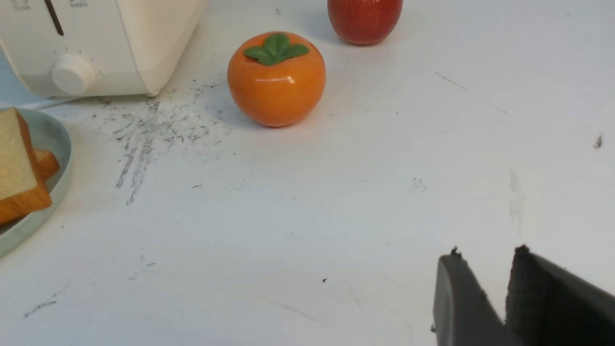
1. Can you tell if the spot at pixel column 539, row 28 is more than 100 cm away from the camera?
no
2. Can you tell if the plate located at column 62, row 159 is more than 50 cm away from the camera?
no
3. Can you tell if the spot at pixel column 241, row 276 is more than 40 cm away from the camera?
no
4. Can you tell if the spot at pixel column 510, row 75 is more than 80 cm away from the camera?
no
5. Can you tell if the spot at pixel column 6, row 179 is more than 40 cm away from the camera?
no
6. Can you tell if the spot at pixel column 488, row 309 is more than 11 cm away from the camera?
no
